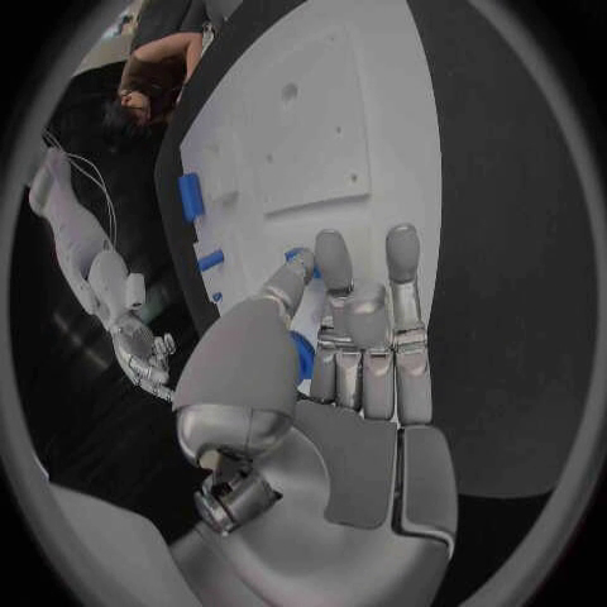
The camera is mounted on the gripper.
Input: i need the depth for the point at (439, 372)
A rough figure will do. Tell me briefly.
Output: About 13 centimeters.
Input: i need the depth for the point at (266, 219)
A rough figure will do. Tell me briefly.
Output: About 17 centimeters.
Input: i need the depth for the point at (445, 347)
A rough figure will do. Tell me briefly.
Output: About 12 centimeters.
